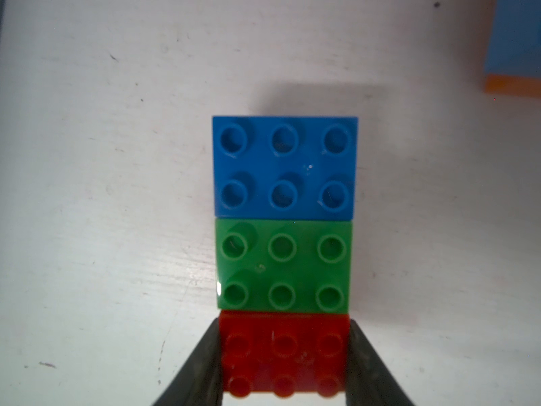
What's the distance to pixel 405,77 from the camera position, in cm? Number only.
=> 9.8
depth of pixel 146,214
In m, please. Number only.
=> 0.118
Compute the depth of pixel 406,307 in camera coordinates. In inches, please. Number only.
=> 4.5
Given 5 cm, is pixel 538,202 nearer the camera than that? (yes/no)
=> No
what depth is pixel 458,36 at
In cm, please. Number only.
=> 9.4
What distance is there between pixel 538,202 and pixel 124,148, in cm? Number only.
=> 19.9
